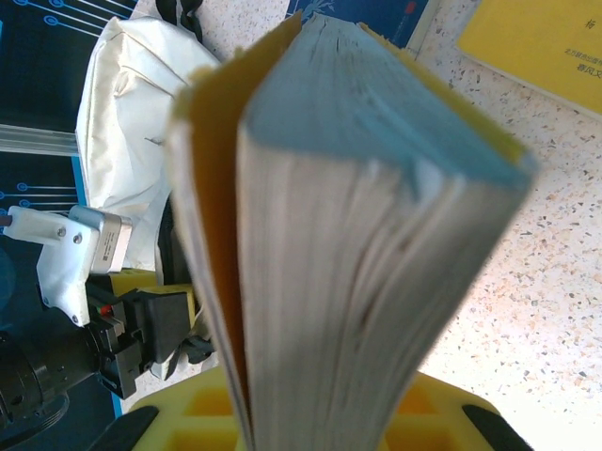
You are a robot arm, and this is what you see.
From where this photo was taken, how far away is the surface at <360, 147>?
Answer:
0.047 meters
From where this photo was taken, how far away is the surface at <114, 199>?
Answer:
0.499 meters
From where this photo was taken, how far away is the surface at <563, 96>?
Answer:
0.175 meters
From where this photo was taken, how far away is the surface at <566, 276>?
Answer:
0.190 meters
From where this photo was taken, how far away is the surface at <452, 63>?
Answer:
0.225 meters
From where this photo was taken, how far away is the surface at <237, 434>?
Answer:
0.056 meters
Give me the direct distance from the surface at <566, 276> to the surface at <360, 147>.
Answer:
0.196 meters
Camera-to-surface at <125, 390> range?
Answer:
0.259 meters
